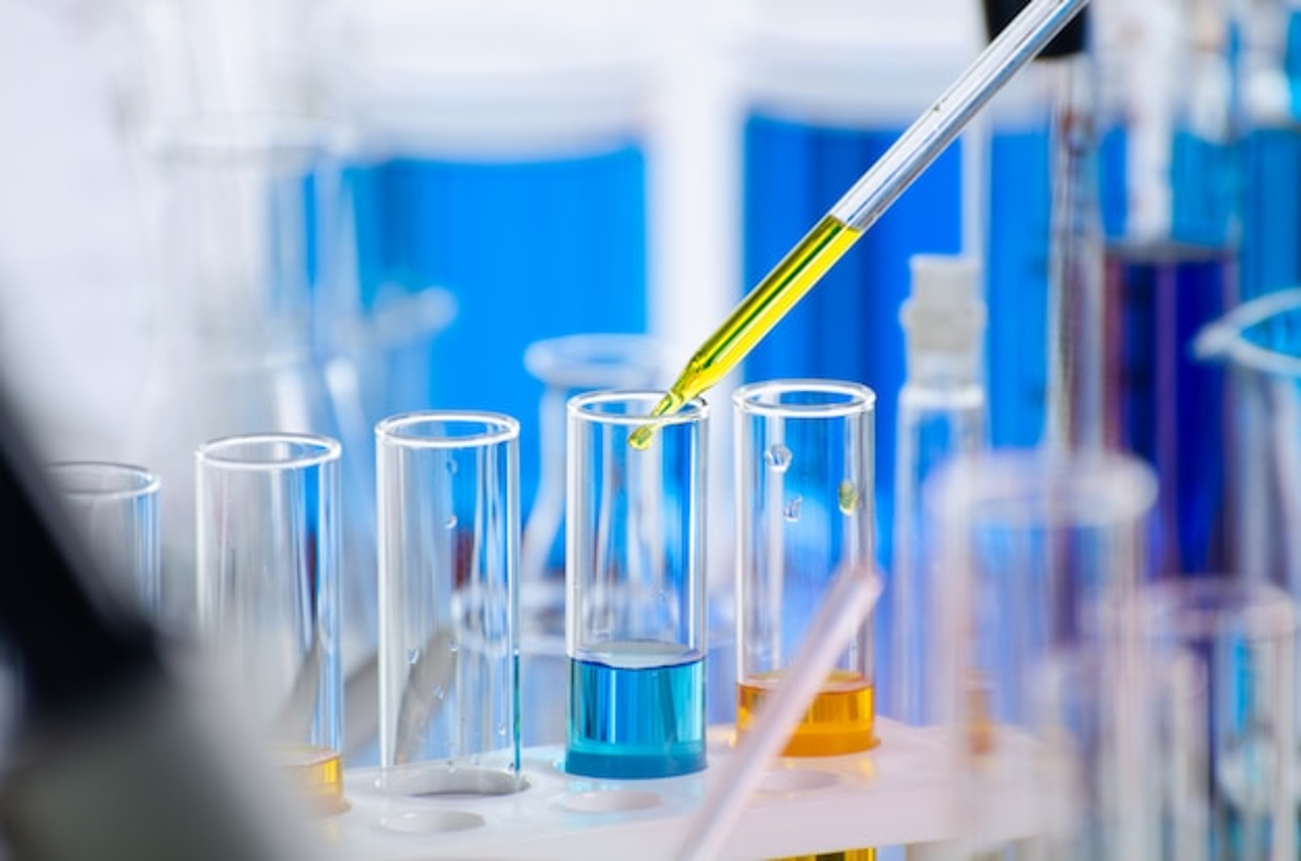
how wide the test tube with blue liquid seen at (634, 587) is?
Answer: Close to 0.02 m.
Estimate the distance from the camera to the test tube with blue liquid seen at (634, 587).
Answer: The test tube with blue liquid seen at (634, 587) sits about 0.49 m away.
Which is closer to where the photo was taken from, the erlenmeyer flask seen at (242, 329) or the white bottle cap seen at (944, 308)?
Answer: The white bottle cap is the nearer one.
